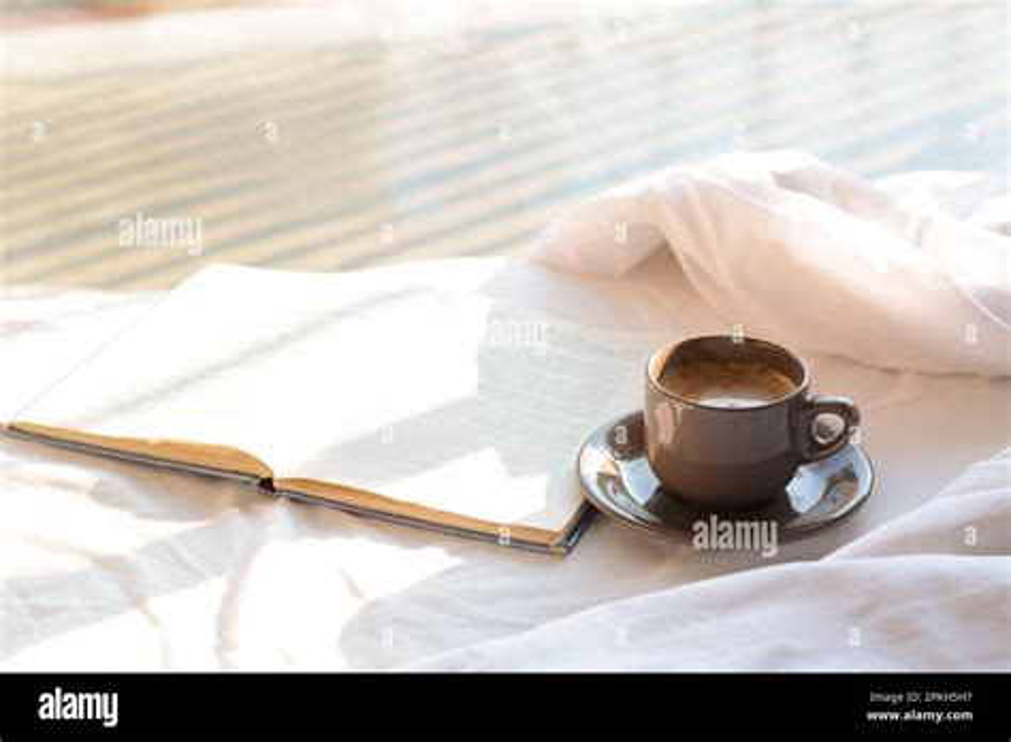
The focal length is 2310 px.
The true length of the open book at 367,389, not its pixel size, is 0.309 metres.
The brown coffee cup at 736,433 measures 0.079 metres across.
The width of the cup handle at 811,416 is 0.026 metres.
